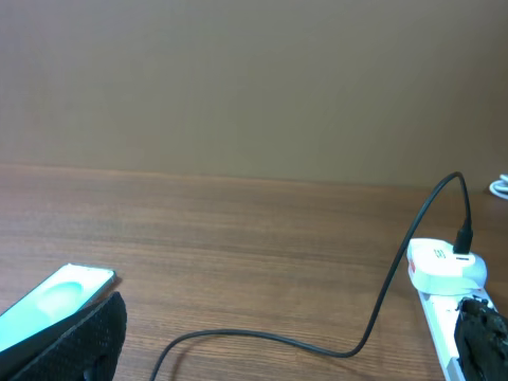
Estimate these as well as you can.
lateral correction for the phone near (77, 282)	Left
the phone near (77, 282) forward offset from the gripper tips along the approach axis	0.216 meters
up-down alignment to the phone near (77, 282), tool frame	Down by 0.170 meters
